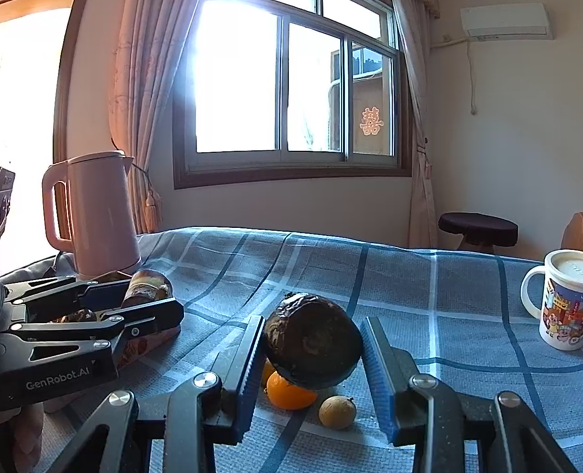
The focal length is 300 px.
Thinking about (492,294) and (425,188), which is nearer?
(492,294)

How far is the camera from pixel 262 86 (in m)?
1.47

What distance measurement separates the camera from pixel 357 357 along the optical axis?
0.10 meters

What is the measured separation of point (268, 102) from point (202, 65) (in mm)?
439

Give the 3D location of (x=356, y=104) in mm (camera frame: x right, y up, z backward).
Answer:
(456, 961, -1938)

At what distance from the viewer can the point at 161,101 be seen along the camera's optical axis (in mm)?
992

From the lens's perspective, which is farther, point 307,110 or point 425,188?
point 425,188

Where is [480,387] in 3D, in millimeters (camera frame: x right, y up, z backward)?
(167, -134, -197)

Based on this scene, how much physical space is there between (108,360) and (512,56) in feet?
8.99

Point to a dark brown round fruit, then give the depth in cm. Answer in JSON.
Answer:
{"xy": [314, 344], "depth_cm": 10.0}

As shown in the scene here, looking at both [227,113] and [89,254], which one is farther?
[227,113]

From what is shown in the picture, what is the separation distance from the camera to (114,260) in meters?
0.47

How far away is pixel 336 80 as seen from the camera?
1773mm

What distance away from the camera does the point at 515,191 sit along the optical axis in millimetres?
1782

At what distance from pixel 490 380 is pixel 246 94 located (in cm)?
157.3

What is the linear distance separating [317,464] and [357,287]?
0.26 m

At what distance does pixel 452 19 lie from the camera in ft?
5.88

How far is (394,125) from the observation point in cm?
212.3

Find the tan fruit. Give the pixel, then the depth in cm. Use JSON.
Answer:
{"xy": [337, 411], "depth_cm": 17.7}
